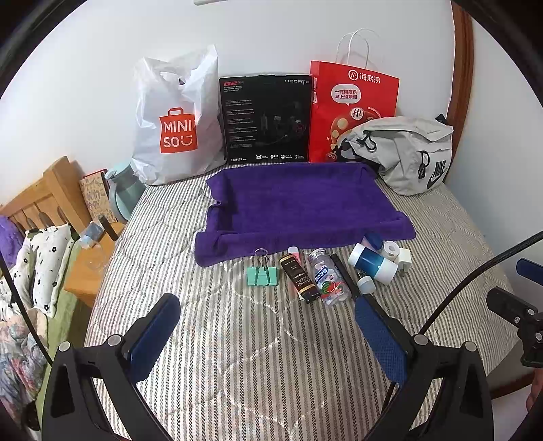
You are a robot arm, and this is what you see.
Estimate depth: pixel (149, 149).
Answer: 40.2 centimeters
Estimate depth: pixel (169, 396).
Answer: 17.8 centimeters
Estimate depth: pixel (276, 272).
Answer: 29.5 centimeters
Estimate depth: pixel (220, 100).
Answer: 39.7 centimeters
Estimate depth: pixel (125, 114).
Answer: 43.9 centimeters
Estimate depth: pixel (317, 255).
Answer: 29.3 centimeters
